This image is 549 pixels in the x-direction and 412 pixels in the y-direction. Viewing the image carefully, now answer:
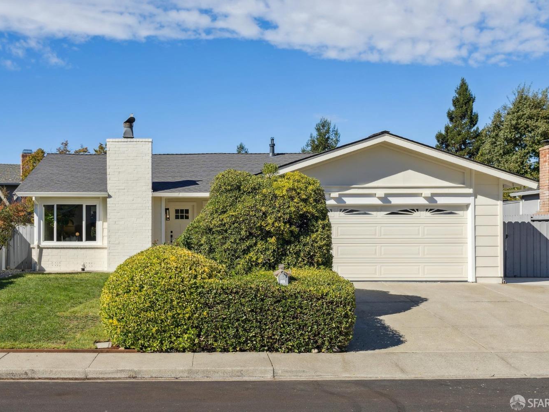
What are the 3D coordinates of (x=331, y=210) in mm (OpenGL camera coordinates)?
(1637, -142, -13805)

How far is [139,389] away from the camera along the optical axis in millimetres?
5893

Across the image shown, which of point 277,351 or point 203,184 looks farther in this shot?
point 203,184

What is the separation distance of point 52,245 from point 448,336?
41.6 ft

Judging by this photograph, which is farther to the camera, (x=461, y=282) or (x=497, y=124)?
(x=497, y=124)

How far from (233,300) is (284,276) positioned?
88cm

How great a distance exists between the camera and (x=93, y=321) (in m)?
8.77

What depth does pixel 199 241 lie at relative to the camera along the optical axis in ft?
29.9

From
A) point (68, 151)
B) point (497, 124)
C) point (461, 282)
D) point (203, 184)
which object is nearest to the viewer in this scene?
point (461, 282)

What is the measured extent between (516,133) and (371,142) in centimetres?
2820

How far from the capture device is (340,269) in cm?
1384

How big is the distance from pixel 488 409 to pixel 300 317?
2.79 metres

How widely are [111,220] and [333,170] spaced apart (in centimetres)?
741

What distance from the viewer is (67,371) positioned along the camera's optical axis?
20.6ft

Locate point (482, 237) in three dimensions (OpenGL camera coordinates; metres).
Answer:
(5.89, -0.89, -13.73)

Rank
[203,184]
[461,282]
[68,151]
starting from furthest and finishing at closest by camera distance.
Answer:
[68,151]
[203,184]
[461,282]

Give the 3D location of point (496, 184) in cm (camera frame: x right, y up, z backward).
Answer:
(630, 60, -1377)

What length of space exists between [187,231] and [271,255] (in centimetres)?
173

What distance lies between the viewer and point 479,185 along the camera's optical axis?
13764 millimetres

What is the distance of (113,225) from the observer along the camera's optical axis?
615 inches

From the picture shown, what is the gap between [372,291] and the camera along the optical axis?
12.3 metres

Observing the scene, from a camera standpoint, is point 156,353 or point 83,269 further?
point 83,269

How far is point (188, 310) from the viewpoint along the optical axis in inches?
280
